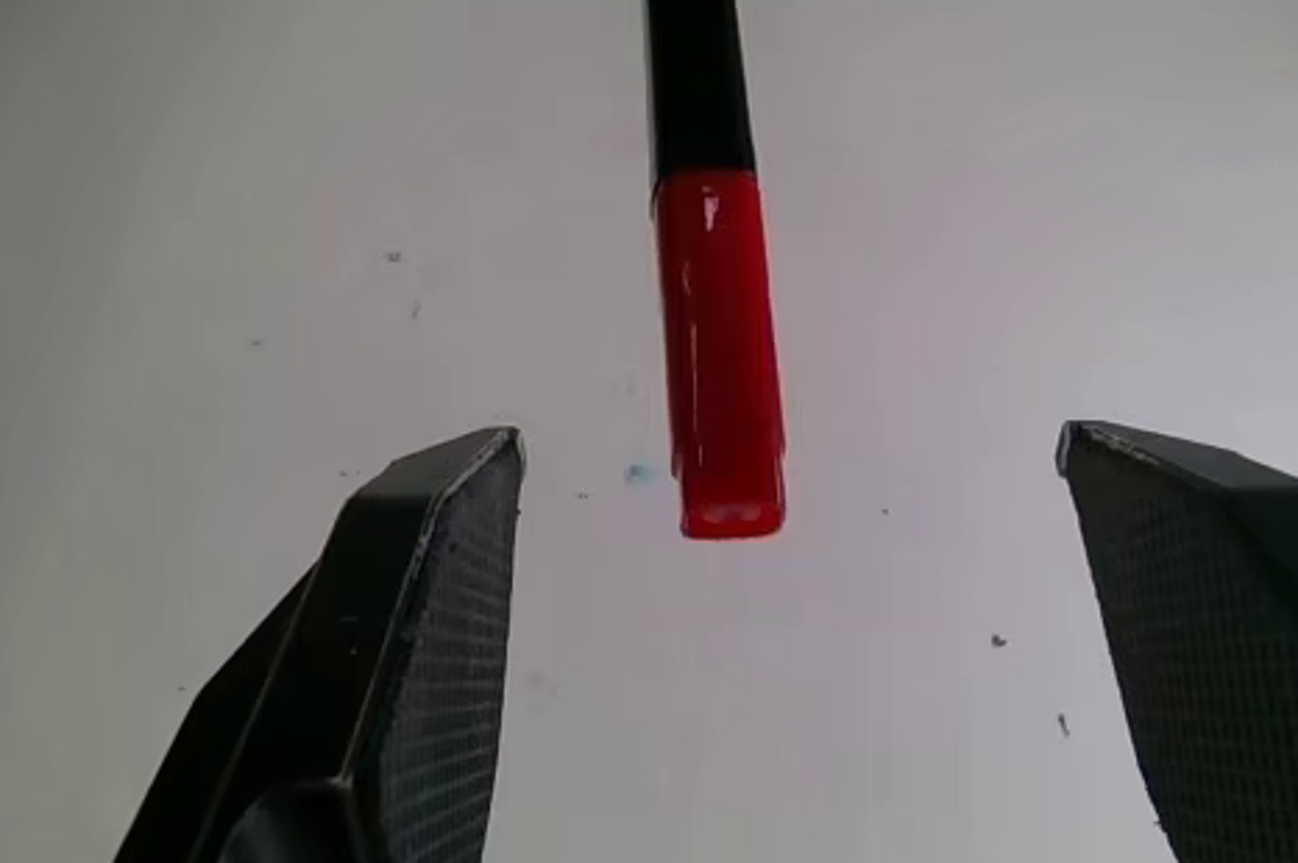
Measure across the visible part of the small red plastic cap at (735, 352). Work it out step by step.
Actual span ~ 1.0 cm
Endpoints: (667, 357), (773, 350)
Span in pixels = sqrt((773 - 667)**2 + (357 - 350)**2) = 106 px
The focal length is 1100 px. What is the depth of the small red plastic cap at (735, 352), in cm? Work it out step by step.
Distance = focal length * actual span / span in pixels = 1100 * 1.0 / 106 = 10.4 cm
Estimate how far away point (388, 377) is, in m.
0.203
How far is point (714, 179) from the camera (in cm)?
10.9
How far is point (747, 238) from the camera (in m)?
0.108
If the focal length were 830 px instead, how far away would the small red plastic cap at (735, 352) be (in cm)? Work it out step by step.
Distance = focal length * actual span / span in pixels = 830 * 1.0 / 106 = 7.8 cm
